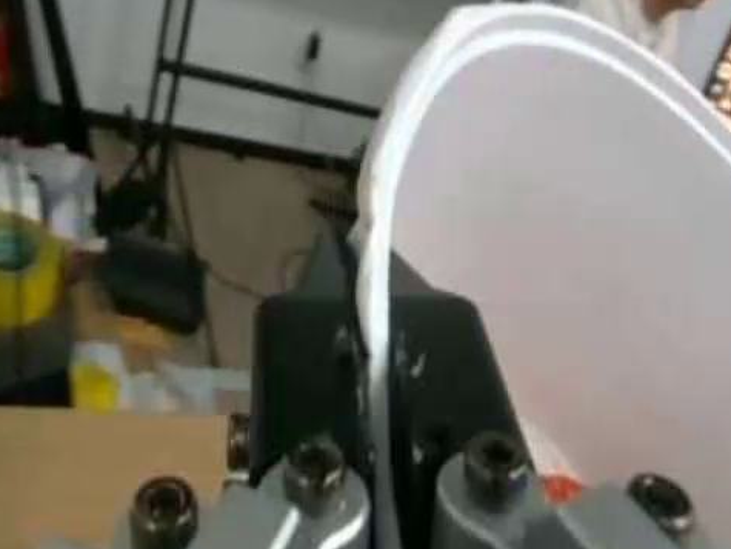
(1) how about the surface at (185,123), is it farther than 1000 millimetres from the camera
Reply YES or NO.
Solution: YES
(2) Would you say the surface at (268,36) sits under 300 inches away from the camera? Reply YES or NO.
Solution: YES
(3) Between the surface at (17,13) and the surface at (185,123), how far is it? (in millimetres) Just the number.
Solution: 797
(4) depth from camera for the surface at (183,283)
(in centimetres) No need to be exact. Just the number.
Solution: 209
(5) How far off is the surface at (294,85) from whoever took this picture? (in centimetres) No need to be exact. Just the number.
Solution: 310
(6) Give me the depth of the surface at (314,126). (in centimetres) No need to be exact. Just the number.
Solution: 319
